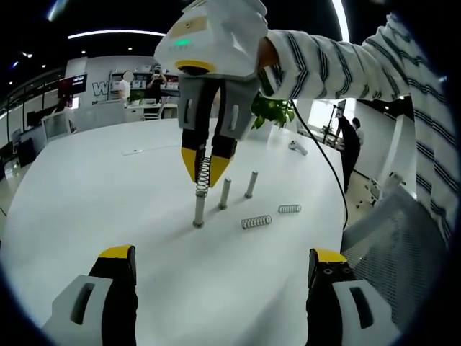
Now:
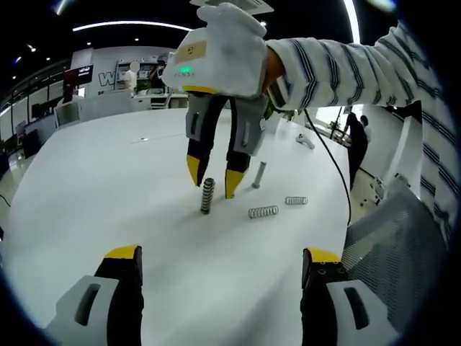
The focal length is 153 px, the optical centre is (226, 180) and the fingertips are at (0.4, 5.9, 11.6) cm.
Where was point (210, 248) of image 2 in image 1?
[205, 261]
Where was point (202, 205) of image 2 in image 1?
[196, 216]
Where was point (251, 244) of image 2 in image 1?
[246, 255]
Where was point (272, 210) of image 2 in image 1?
[265, 219]
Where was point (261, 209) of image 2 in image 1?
[253, 219]
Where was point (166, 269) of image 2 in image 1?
[163, 281]
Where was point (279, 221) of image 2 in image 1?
[273, 231]
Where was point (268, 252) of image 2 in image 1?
[265, 262]
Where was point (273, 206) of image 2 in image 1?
[266, 216]
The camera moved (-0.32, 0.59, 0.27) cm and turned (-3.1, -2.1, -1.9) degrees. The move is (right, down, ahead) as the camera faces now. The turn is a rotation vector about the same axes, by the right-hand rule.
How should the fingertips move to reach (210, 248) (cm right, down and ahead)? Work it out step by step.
Match in image 1: (205, 261)
Lens distortion: too large to triangulate
Depth: about 17.9 cm
Right of the camera: about -2.0 cm
Down from the camera: about 8.6 cm
Offset = (right, down, depth) - fingertips = (-2.0, 8.6, 17.9) - (0.4, 5.9, 11.6) = (-2.4, 2.7, 6.3) cm
Is that point where the fingertips would close? no
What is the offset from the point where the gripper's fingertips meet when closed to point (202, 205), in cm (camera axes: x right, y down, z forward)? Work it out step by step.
Match in image 1: (196, 216)
Lens distortion: small
With the camera's turn undone = (196, 216) rotated by (3.1, 2.1, 1.9) degrees = (201, 206)
Parallax in x = 201 - 202 = -1 px, too small to triangulate
Depth: about 22.1 cm
Right of the camera = (x - centre x) * depth / focal length = (202 - 226) * 22.1 / 153 = -3.5 cm
Down from the camera = (y - centre y) * depth / focal length = (205 - 180) * 22.1 / 153 = 3.6 cm
Offset = (right, down, depth) - fingertips = (-3.5, 3.6, 22.1) - (0.4, 5.9, 11.6) = (-3.9, -2.3, 10.5) cm
Is that point where the fingertips would close? no
